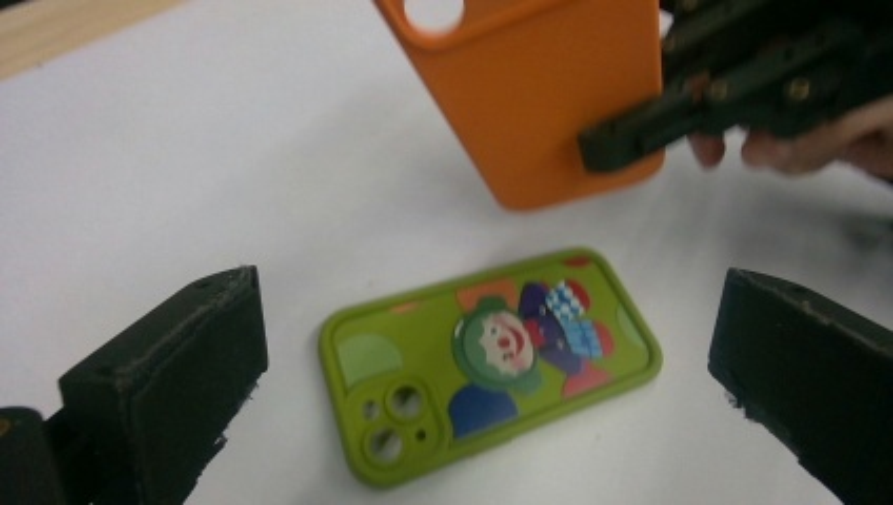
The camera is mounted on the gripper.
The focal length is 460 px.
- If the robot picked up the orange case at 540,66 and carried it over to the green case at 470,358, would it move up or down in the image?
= down
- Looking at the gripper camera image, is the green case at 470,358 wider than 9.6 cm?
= No
